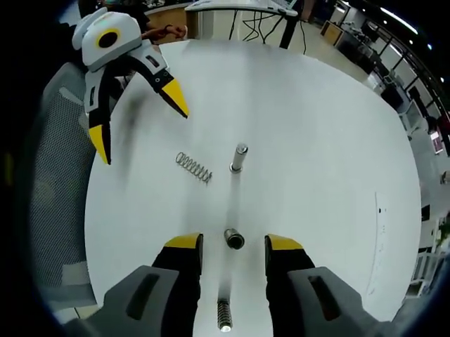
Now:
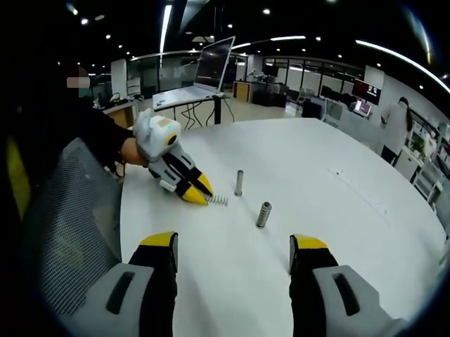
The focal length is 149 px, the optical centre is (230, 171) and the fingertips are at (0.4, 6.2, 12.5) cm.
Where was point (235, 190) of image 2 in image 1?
[233, 164]
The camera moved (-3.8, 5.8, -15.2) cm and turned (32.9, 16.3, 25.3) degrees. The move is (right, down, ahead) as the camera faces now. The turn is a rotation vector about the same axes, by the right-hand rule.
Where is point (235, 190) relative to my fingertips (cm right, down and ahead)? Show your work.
Match in image 1: (233, 164)
Lens distortion: small
With the camera's turn undone = (233, 164) rotated by (-32.9, -16.3, -25.3) degrees = (205, 267)
Shift in y = 267 - 190 = 77 px
Pixels from centre = 267 - 171 = 96 px
Depth = (focal length · move down - pixels from centre · move ahead) / shift = (149 · 5.8 - 96 · (-15.2)) / 77 = (864.2 - (-1459.2)) / 77 = 2323.4 / 77 = 30.2 cm
Right of the camera = (x - centre x) · depth / focal length = (235 - 230) · 30.2 / 149 = 1.0 cm
Down from the camera = (y - centre y) · depth / focal length = (190 - 171) · 30.2 / 149 = 3.9 cm
From the fingertips = (right, down, depth) - fingertips = (1.0, 3.9, 30.2) - (0.4, 6.2, 12.5) = (0.6, -2.3, 17.7) cm
Between the fingers? no
